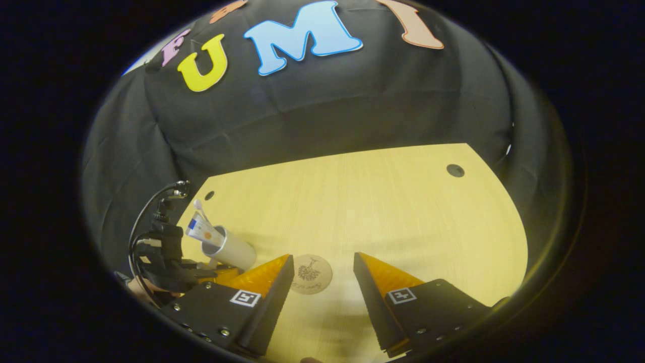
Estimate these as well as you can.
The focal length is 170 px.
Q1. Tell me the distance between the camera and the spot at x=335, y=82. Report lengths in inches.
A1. The spot at x=335, y=82 sits about 14.6 in away.

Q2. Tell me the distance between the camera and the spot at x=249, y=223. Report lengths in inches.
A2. The spot at x=249, y=223 sits about 14.5 in away.

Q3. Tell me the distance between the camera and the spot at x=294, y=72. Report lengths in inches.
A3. The spot at x=294, y=72 sits about 14.4 in away.

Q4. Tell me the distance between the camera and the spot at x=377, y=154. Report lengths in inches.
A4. The spot at x=377, y=154 sits about 18.6 in away.

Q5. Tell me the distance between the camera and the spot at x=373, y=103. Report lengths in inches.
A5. The spot at x=373, y=103 sits about 15.7 in away.

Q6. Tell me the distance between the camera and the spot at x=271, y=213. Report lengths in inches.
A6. The spot at x=271, y=213 sits about 15.1 in away.

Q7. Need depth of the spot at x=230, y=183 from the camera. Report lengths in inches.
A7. It's 22.0 in away.

